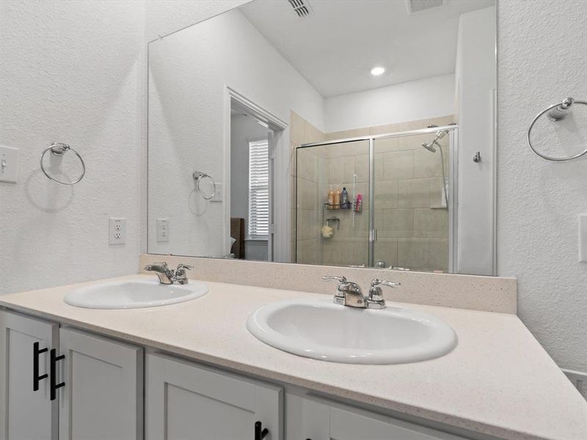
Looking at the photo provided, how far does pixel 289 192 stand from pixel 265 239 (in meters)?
0.23

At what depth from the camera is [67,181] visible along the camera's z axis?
1.25 meters

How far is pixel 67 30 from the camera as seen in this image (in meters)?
1.26

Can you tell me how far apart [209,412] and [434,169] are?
955 mm

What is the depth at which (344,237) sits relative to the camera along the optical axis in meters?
1.17

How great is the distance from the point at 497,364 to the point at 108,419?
96 centimetres

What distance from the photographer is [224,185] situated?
1.44 meters

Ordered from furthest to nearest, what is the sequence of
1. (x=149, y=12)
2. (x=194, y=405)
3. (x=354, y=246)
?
(x=149, y=12) > (x=354, y=246) > (x=194, y=405)

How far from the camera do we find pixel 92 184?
1.36m

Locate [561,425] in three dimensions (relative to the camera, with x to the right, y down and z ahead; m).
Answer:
(0.37, 0.28, 0.43)

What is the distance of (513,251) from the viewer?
92 centimetres

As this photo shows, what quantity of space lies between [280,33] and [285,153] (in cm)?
50

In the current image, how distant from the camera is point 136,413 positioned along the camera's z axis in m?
0.78

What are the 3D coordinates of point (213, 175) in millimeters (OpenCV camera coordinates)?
(-379, -211, 1481)

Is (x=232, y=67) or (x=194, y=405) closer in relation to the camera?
(x=194, y=405)

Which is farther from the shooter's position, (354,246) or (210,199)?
(210,199)

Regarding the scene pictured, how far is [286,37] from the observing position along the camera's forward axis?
1278 millimetres

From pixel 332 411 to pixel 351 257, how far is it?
654 millimetres

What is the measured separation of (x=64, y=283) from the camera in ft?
4.13

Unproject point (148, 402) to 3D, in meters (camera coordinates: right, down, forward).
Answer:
(-0.36, 0.45, 0.77)

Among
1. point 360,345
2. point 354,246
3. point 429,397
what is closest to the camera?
point 429,397

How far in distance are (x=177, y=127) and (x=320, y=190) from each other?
0.86m
